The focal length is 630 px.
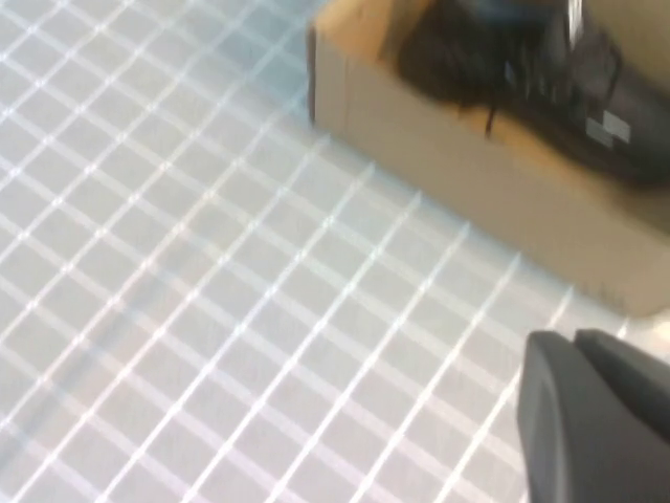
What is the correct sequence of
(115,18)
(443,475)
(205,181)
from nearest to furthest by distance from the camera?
(443,475)
(205,181)
(115,18)

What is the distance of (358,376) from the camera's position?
479 mm

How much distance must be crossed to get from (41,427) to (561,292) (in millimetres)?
409

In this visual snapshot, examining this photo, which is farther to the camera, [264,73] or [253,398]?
[264,73]

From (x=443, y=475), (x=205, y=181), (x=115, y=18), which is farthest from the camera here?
(x=115, y=18)

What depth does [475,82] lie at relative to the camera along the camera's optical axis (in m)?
0.534

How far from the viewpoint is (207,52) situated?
587 mm

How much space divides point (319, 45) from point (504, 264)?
0.740 feet

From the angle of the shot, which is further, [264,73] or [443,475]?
[264,73]

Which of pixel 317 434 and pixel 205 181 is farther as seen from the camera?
pixel 205 181

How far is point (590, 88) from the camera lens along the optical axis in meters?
0.497

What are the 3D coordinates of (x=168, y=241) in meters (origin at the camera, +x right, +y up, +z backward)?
(-0.130, 0.014, -0.518)

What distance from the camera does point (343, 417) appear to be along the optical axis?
1.536 ft

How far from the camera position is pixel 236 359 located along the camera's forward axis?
0.482m

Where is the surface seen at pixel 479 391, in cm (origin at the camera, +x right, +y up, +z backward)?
(11.6, -10.0, -47.6)

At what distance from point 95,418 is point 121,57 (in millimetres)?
325

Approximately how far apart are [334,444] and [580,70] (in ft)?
1.121

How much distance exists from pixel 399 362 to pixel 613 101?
266 mm

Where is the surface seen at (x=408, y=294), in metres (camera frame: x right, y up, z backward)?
(0.066, -0.029, -0.504)

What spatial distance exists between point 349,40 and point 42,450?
0.384 metres

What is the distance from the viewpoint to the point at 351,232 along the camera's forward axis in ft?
1.716

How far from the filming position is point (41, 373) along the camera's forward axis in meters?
0.477

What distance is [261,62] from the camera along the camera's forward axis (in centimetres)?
58.4
